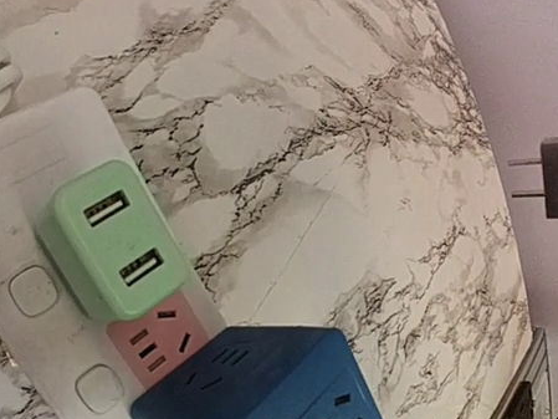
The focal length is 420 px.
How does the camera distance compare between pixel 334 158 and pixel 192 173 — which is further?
pixel 334 158

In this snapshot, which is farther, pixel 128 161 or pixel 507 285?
pixel 507 285

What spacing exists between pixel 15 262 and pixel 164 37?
0.148 meters

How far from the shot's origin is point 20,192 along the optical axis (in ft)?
0.413

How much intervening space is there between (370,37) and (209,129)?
210 mm

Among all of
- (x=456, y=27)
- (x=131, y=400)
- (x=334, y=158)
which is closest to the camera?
(x=131, y=400)

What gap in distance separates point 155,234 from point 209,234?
0.098m

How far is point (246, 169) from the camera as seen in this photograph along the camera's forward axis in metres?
0.231

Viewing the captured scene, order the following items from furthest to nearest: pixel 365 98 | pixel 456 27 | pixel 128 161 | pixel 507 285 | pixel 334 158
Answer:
pixel 456 27 → pixel 507 285 → pixel 365 98 → pixel 334 158 → pixel 128 161

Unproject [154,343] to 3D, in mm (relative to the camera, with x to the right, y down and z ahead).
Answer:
(-47, 50, 147)

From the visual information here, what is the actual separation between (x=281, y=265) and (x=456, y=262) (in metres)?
0.215

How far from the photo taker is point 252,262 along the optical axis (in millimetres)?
221

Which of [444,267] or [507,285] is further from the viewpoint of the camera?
[507,285]

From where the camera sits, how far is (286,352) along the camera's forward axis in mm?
125

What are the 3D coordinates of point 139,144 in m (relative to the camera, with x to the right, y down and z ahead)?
(-0.066, -0.032, 0.193)

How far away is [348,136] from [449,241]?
0.152 m

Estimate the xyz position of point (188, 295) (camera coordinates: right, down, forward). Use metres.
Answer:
(-0.036, 0.034, 0.161)

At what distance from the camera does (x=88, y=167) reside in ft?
0.473

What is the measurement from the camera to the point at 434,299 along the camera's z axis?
0.333m

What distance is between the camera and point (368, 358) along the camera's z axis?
0.870ft

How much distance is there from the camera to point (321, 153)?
27.4 centimetres

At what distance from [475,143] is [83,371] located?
470 millimetres

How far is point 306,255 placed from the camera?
24.7 centimetres
